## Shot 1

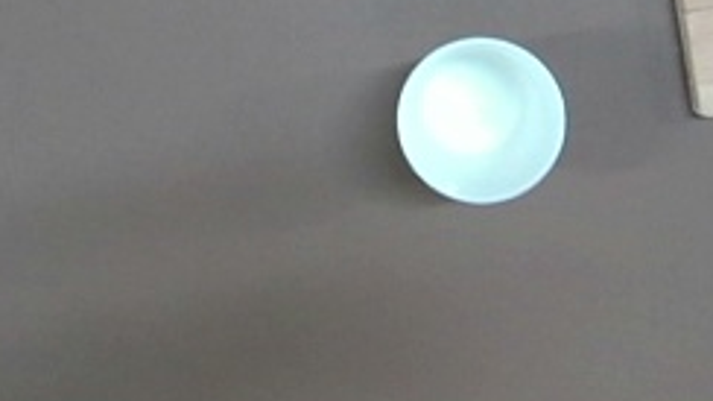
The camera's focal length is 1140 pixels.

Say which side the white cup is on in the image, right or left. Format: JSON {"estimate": "right"}
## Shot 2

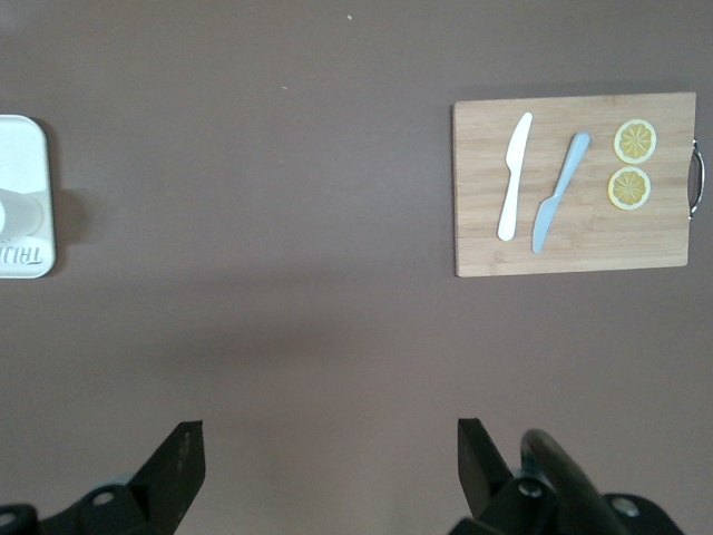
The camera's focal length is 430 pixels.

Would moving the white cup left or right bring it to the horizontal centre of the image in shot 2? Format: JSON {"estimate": "right"}
